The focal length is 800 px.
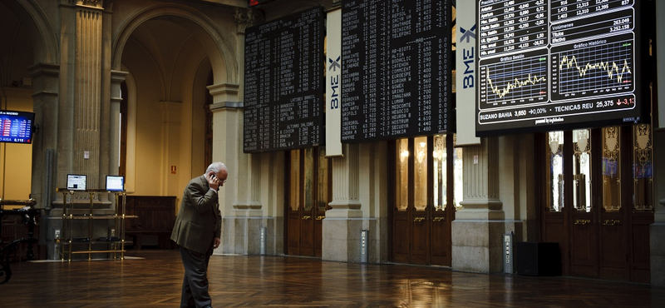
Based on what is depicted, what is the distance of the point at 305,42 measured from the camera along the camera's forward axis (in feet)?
53.4

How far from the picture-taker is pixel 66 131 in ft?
51.0

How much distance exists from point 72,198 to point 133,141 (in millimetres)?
6130

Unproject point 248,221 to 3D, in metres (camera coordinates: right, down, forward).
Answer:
(-1.86, 1.47, 17.69)

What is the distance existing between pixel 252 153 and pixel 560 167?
7.54 m

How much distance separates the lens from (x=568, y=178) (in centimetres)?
1243

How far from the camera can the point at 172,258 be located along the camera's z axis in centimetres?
1636

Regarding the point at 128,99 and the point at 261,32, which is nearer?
the point at 261,32

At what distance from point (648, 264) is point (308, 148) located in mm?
8134

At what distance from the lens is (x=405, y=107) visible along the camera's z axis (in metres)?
13.7

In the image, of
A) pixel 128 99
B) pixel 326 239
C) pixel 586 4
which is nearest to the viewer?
pixel 586 4

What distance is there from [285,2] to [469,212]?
691 centimetres

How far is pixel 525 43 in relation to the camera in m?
11.6

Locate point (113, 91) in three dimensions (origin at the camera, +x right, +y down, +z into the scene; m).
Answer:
(-4.46, -1.28, 16.34)

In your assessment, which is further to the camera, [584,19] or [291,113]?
[291,113]

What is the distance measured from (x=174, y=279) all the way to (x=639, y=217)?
21.7ft

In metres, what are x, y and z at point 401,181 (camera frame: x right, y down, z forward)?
(1.31, 0.51, 15.18)

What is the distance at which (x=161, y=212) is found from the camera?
21219 millimetres

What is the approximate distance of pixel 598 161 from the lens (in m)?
12.0

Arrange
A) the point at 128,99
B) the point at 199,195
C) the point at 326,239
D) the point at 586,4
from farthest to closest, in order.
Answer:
1. the point at 128,99
2. the point at 326,239
3. the point at 586,4
4. the point at 199,195

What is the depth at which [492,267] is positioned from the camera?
1255cm

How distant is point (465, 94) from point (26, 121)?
8.37 meters

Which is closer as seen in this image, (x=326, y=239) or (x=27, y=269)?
(x=27, y=269)
